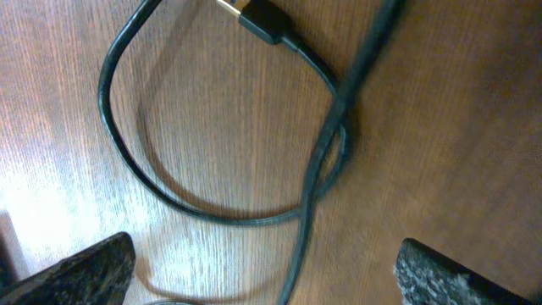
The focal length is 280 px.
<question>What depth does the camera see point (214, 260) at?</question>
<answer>181 mm.</answer>
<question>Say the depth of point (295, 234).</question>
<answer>162 mm.</answer>
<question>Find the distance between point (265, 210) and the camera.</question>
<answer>160 mm.</answer>
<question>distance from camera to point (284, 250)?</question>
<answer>168 mm.</answer>
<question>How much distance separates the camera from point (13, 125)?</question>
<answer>178 mm.</answer>
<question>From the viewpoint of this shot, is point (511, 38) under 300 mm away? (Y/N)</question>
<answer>Y.</answer>
